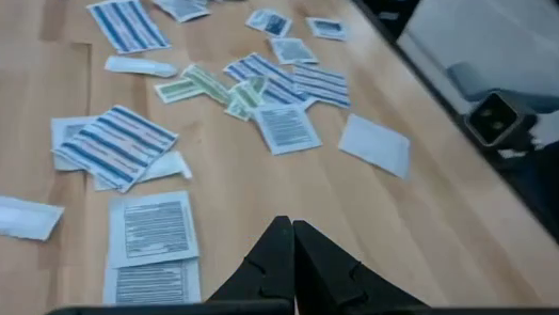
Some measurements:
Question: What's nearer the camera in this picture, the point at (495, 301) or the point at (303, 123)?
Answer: point at (495, 301)

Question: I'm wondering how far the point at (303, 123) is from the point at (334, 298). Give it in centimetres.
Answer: 25.5

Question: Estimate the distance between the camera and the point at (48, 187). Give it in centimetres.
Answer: 20.5

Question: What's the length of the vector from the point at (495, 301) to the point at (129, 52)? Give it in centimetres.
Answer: 35.6

